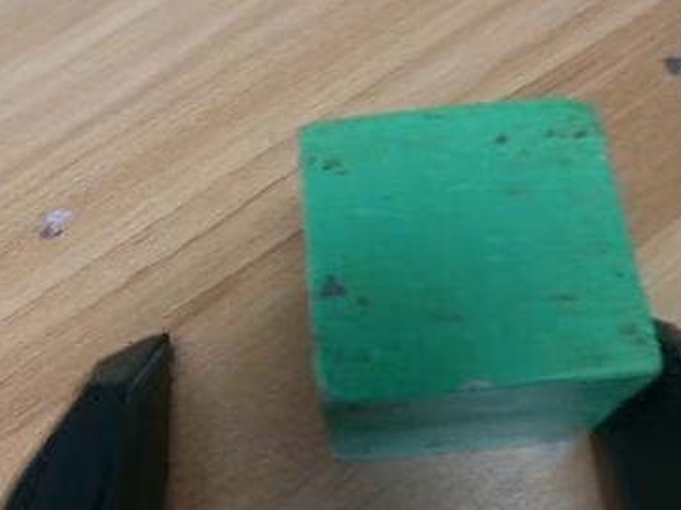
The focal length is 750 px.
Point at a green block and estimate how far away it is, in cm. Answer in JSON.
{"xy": [479, 312], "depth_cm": 8.7}
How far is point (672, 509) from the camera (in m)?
0.09
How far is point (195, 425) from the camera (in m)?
0.13
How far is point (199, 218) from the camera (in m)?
0.14
